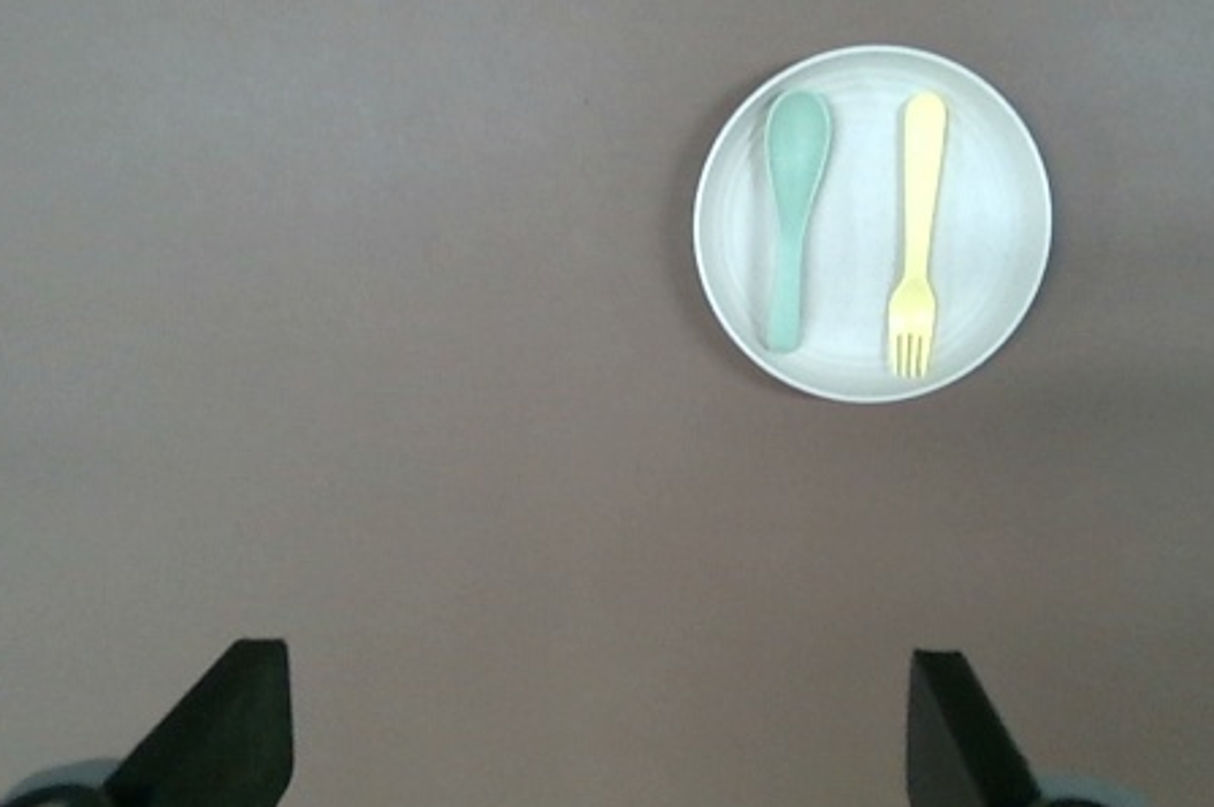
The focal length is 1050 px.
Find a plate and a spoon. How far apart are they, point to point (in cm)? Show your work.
Plate: pixel (852, 231), depth ~ 60.9 cm
Spoon: pixel (795, 215), depth ~ 59.9 cm
Gap across the image ~ 3.5 cm
Depth gap = 60.9 - 59.9 = 1.0 cm
Straight-line distance = sqrt(gap across the image**2 + depth gap**2) = sqrt(3.5**2 + 1.0**2) = 3.6 cm
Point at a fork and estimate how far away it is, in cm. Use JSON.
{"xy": [917, 236], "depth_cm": 60.4}
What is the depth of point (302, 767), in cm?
66.7
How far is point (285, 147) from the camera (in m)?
0.61
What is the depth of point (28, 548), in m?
0.65
